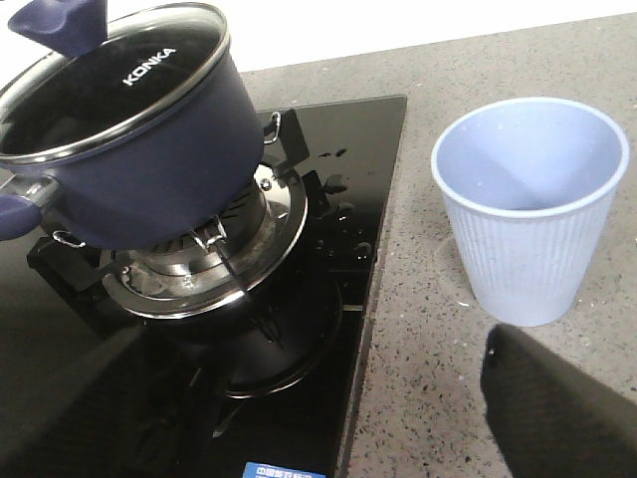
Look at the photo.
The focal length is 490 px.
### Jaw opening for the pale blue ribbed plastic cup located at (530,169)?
I'd estimate 3.2 inches.

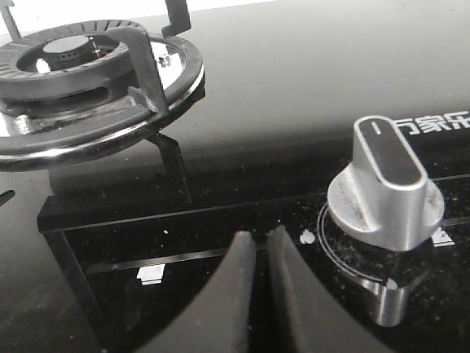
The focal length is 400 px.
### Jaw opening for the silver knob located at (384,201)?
I'd estimate 1.5 inches.

